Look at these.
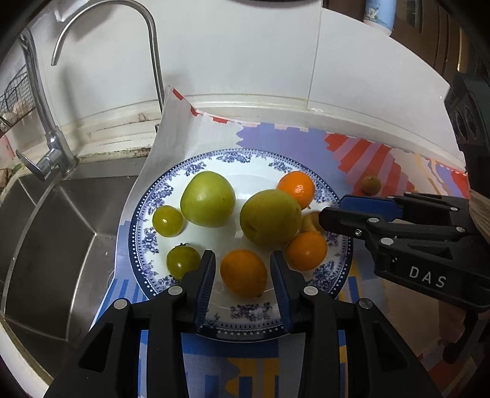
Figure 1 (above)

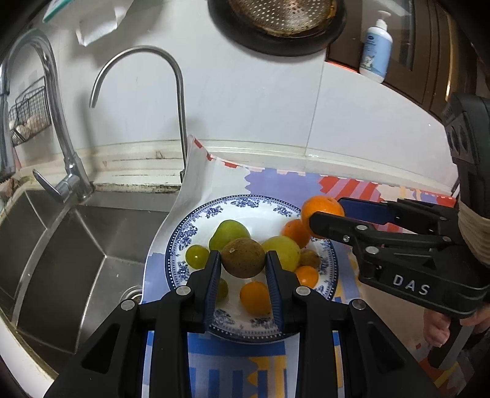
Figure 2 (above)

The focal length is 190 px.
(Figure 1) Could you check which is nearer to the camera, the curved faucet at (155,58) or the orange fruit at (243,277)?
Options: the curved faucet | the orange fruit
the orange fruit
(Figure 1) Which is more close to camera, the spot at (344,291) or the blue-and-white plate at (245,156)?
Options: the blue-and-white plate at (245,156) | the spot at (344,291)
the spot at (344,291)
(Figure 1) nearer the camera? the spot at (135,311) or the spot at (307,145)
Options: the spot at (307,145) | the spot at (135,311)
the spot at (135,311)
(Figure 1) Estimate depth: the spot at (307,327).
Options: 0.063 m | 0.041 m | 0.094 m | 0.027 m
0.063 m
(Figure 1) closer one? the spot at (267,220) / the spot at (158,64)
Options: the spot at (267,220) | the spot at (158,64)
the spot at (267,220)
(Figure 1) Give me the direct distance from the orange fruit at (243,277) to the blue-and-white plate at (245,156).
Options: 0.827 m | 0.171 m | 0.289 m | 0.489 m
0.171 m
